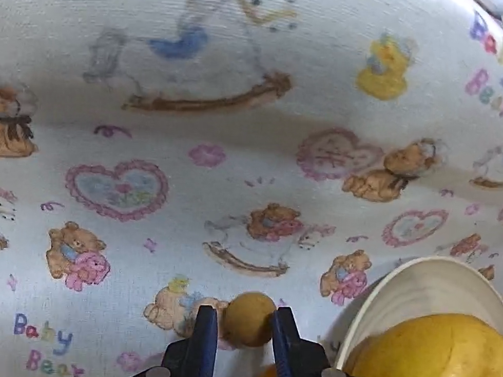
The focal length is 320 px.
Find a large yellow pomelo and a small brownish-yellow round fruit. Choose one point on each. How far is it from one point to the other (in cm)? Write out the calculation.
Large yellow pomelo: pixel (448, 374), depth ≈ 8.2 cm
Small brownish-yellow round fruit: pixel (249, 319), depth ≈ 12.2 cm
Difference across the image ≈ 6.9 cm
Depth difference = 12.2 − 8.2 = 4.0 cm
Straight-line distance = √(difference across the image² + depth difference²) = √(6.9² + 4.0²) = 8.0 cm
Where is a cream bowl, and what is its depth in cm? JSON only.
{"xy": [438, 282], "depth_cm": 16.9}
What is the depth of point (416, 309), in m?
0.166
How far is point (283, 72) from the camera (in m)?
0.065
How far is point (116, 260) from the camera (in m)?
0.129
